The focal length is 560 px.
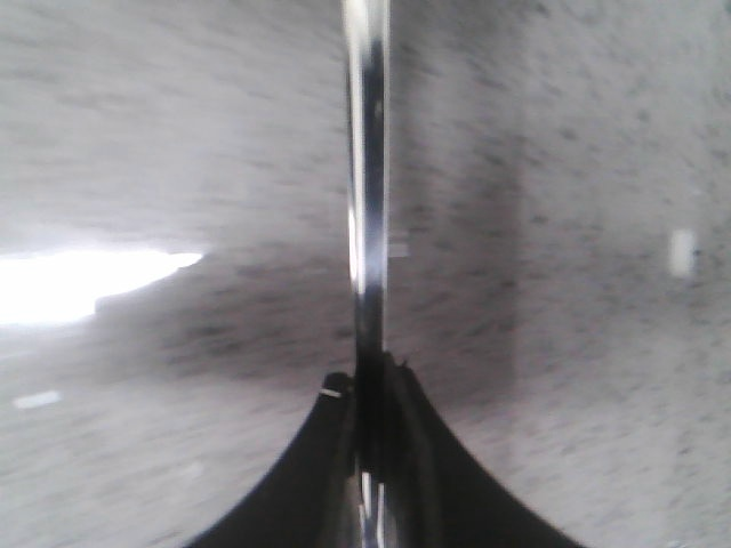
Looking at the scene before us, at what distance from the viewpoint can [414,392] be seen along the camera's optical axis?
10.3 centimetres

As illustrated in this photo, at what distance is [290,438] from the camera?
0.470 feet

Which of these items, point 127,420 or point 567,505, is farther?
point 567,505

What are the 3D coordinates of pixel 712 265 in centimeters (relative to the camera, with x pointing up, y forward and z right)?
(-0.1, 14.9, 9.2)

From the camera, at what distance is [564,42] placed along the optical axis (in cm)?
13.0

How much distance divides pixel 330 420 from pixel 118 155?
0.074m

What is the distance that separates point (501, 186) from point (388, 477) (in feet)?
0.251

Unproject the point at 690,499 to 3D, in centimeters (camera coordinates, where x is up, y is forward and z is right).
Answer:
(-6.9, 16.4, 9.5)

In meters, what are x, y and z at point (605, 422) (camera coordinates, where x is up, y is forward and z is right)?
(-0.044, 0.155, 0.067)

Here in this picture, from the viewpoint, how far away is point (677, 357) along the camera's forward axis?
0.502 ft

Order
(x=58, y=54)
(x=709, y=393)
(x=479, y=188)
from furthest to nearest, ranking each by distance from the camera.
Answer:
(x=709, y=393), (x=479, y=188), (x=58, y=54)

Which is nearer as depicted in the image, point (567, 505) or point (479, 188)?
point (479, 188)

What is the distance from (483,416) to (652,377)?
0.047 m

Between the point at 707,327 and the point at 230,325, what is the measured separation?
0.125m

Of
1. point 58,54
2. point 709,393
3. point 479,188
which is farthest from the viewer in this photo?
point 709,393

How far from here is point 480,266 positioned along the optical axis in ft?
0.458

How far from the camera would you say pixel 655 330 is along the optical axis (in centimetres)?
15.1

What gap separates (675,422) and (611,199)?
0.067 metres

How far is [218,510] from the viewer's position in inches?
5.70

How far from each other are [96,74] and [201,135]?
0.076ft

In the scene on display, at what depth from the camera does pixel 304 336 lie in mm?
137

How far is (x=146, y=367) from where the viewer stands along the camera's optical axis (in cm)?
13.3

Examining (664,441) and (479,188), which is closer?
(479,188)
